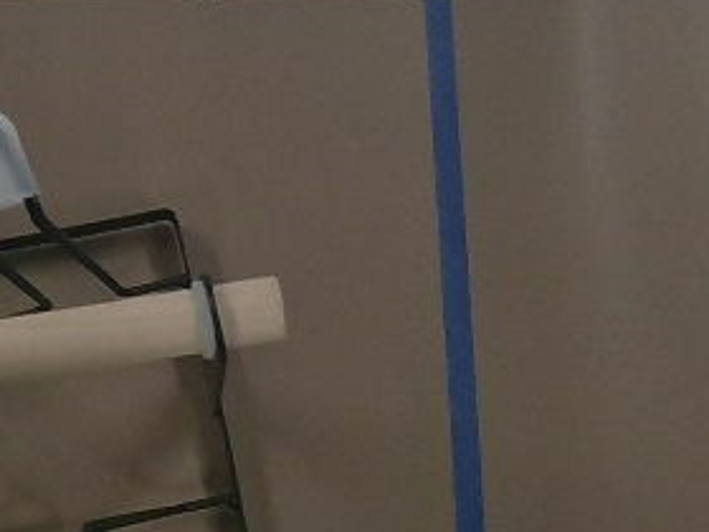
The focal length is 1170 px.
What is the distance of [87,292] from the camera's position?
1.371ft

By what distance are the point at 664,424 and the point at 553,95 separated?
0.421ft

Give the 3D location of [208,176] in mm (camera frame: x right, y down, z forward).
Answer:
(-54, -33, 433)

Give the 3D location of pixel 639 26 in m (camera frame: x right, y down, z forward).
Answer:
(0.107, -0.090, 0.465)

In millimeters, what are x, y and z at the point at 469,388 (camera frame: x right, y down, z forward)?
(41, 45, 430)

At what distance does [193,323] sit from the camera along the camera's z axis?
240mm

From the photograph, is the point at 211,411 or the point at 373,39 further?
the point at 373,39

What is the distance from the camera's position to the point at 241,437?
1.362 ft

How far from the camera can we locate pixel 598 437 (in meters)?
0.433

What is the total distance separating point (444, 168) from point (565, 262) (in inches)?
2.22

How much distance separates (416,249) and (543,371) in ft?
0.208

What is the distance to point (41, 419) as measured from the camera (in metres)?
0.404

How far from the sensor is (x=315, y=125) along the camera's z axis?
0.442 m

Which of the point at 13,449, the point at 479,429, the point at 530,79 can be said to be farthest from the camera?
the point at 530,79

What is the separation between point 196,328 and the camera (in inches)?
9.43

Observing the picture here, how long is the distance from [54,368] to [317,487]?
194 mm

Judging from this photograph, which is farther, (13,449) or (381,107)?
(381,107)

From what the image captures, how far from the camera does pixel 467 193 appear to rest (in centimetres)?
44.5

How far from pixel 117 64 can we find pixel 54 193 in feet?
0.180

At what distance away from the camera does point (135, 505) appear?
40.3 cm

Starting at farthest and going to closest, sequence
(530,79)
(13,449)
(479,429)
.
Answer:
(530,79)
(479,429)
(13,449)

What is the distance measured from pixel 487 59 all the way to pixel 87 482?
0.216 meters

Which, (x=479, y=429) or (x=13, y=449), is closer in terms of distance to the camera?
(x=13, y=449)
